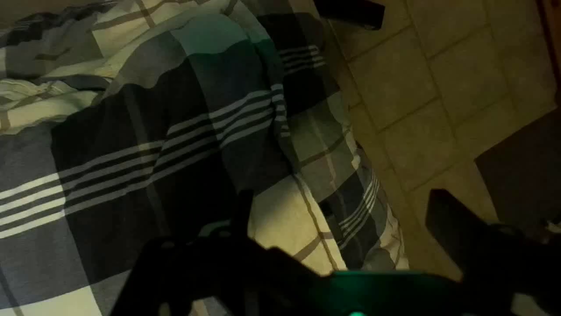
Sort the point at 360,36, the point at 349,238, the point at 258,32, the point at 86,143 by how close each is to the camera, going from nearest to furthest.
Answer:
1. the point at 86,143
2. the point at 258,32
3. the point at 349,238
4. the point at 360,36

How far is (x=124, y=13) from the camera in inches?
17.74

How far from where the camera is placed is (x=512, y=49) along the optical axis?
1440mm

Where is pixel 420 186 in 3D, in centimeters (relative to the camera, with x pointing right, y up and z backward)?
(66.9, -13.0, -156.1)

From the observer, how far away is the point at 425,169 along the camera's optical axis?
60.53 inches

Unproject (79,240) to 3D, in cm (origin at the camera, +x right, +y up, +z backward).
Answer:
(-16.9, -6.7, -26.7)

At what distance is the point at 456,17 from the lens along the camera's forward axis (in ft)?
4.475

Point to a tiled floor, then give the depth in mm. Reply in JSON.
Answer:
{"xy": [403, 97], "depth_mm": 1422}

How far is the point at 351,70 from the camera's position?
135.3 cm

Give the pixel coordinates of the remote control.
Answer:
(331, 220)

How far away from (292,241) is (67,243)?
7.84 inches

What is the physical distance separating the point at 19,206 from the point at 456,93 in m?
1.594

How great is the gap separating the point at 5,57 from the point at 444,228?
1.810 ft

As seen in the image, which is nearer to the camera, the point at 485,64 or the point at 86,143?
the point at 86,143

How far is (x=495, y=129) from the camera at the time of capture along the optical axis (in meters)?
1.539

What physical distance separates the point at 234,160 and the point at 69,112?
0.159m

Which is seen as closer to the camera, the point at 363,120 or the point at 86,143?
the point at 86,143

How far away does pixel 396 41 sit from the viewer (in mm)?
1350

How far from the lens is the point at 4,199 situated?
0.859 feet
